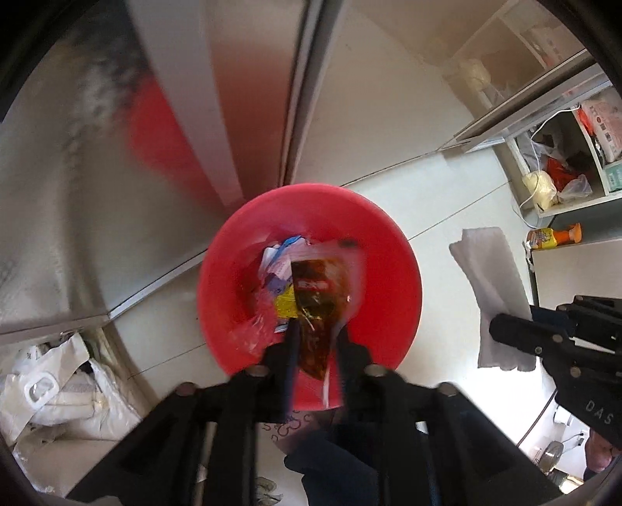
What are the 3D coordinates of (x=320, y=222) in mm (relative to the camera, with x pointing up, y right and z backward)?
(46, 7, -278)

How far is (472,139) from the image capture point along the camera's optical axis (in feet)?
1.366

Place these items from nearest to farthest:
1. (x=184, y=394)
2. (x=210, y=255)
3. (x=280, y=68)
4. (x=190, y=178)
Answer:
(x=184, y=394) < (x=280, y=68) < (x=190, y=178) < (x=210, y=255)

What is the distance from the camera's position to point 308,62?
8.7 cm

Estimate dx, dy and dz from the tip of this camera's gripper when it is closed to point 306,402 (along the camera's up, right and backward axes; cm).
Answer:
(-9.6, -0.7, -6.1)

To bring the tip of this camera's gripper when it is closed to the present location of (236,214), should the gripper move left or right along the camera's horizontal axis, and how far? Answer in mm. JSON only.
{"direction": "left", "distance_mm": 63}

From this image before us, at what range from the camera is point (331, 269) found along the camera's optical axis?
0.355ft

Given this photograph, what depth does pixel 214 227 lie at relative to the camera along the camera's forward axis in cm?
25.1

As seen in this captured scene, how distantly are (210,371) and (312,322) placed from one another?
0.383m

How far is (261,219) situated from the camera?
23.2cm

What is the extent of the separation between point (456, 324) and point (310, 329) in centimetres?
53.9

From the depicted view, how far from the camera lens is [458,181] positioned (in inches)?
20.87

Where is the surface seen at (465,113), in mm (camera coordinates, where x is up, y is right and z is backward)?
(219, 222, -246)

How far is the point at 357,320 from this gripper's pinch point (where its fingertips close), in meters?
0.194

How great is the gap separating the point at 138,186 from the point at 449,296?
1.928ft

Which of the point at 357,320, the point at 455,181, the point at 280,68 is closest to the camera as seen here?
the point at 280,68

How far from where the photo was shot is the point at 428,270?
48.7 cm

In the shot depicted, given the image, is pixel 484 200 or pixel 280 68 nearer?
pixel 280 68

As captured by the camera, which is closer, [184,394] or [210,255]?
[184,394]

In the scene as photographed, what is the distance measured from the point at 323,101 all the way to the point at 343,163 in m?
0.163

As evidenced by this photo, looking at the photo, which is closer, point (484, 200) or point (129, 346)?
point (129, 346)

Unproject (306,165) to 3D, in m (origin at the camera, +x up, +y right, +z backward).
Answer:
(0.100, -0.009, -0.234)

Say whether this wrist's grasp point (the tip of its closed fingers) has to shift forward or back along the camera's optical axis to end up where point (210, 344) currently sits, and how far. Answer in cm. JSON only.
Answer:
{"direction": "forward", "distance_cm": 3.9}

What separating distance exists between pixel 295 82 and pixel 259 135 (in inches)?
1.88

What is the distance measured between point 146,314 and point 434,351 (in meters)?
0.622

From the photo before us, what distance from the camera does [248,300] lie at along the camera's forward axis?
32.4 centimetres

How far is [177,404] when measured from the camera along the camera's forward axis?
0.056 m
